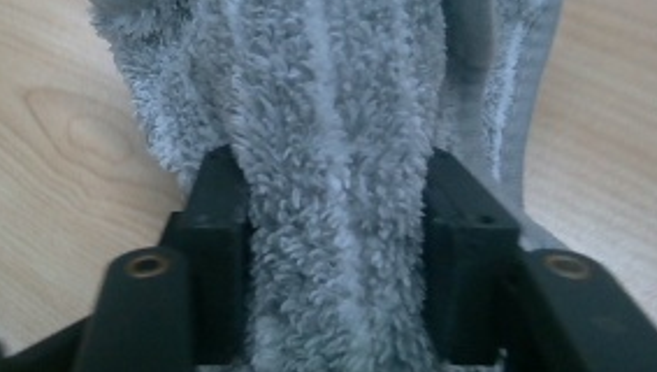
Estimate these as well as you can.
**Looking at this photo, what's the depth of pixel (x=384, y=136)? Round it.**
3 inches

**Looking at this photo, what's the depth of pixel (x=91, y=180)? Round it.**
6 inches

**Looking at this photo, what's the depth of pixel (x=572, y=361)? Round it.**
2 inches

